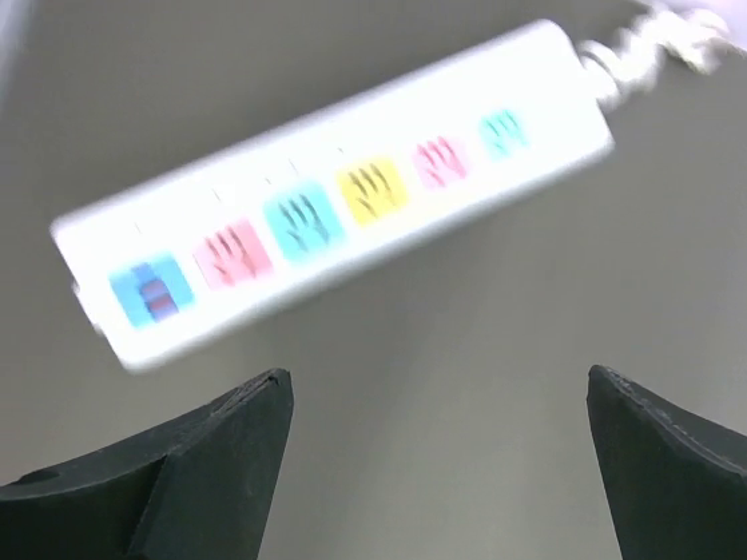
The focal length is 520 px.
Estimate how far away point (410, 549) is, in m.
0.317
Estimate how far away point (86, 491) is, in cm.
6.6
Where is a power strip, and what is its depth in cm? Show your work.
Pixel: (177, 259)
Edge pixels: (307, 117), (368, 265)
Size in pixels = sqrt((368 - 307)^2 + (265 - 117)^2) = 160 px
Physical size ≈ 8.8 cm
Depth = focal length * physical size / size in pixels = 520 * 8.8 / 160 = 28.6 cm
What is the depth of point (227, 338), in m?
0.297
